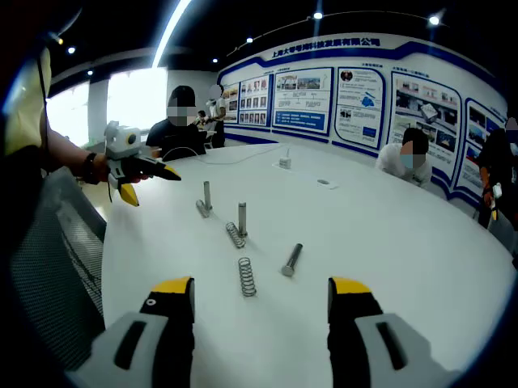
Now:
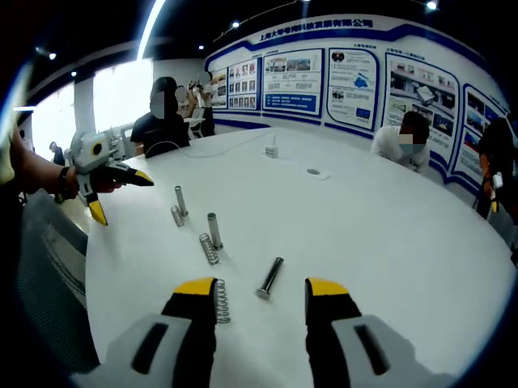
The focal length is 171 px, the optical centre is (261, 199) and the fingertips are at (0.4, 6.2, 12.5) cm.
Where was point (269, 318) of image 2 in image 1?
[292, 292]
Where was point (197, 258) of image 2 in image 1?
[222, 243]
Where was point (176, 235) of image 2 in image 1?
[201, 225]
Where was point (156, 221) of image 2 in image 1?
[180, 213]
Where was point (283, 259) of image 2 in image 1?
[302, 246]
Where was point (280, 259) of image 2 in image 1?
[300, 245]
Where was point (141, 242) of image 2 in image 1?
[166, 229]
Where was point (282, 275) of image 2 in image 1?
[302, 258]
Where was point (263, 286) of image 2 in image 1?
[287, 264]
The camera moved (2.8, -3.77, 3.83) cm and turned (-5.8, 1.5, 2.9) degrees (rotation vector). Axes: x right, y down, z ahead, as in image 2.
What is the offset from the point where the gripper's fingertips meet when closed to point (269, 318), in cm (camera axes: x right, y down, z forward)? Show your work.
In image 1: (292, 292)
Lens distortion: too large to triangulate
Depth by eye ≈ 15.1 cm
Right of the camera ≈ 0.9 cm
Down from the camera ≈ 12.7 cm
Offset = (right, down, depth) - fingertips = (0.9, 12.7, 15.1) - (0.4, 6.2, 12.5) = (0.5, 6.5, 2.6) cm
Between the fingers? no
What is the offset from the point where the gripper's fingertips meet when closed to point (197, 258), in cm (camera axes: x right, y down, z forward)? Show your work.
In image 1: (222, 243)
Lens distortion: too large to triangulate
Depth by eye ≈ 21.7 cm
Right of the camera ≈ -9.1 cm
Down from the camera ≈ 8.3 cm
Offset = (right, down, depth) - fingertips = (-9.1, 8.3, 21.7) - (0.4, 6.2, 12.5) = (-9.5, 2.1, 9.2) cm
Between the fingers? no
